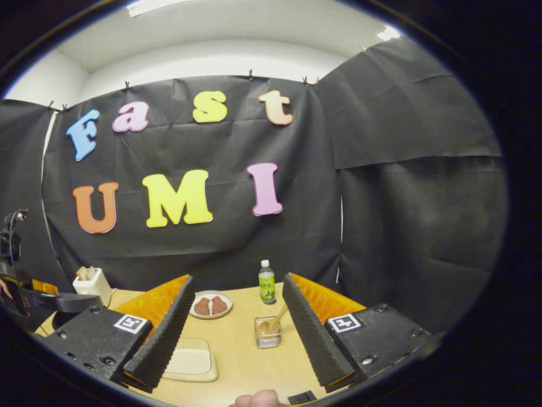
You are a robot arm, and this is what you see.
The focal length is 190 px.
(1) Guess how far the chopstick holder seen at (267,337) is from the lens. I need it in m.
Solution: 0.376 m
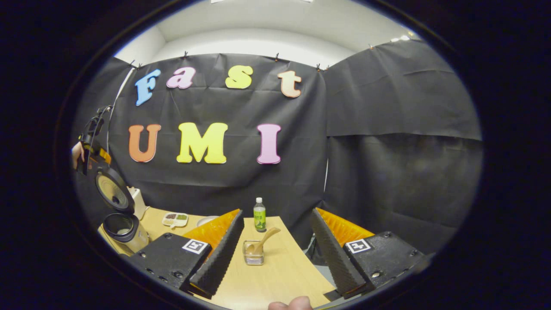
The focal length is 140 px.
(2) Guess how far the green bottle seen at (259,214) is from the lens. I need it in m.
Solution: 0.636 m
